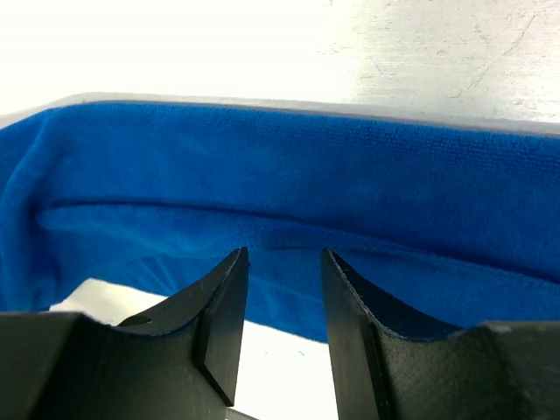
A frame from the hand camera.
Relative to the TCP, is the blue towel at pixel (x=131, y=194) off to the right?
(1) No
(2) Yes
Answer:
(1)
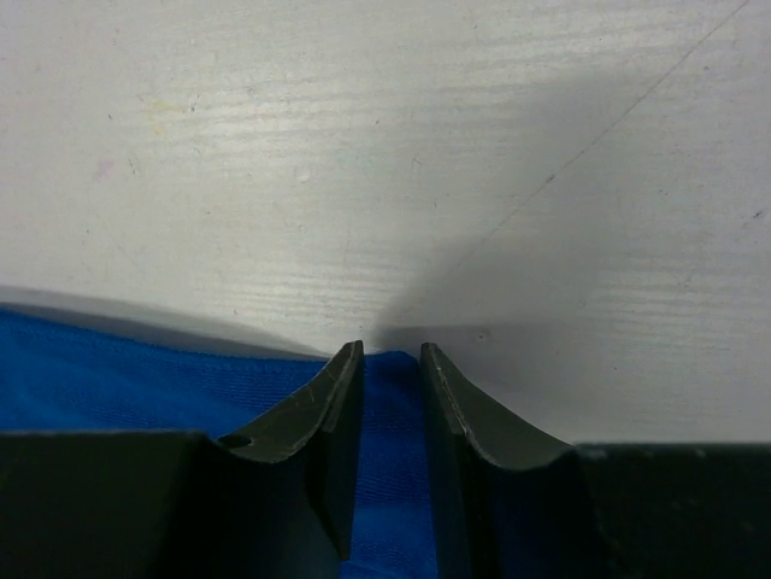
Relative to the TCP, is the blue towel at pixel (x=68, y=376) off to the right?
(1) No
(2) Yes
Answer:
(1)
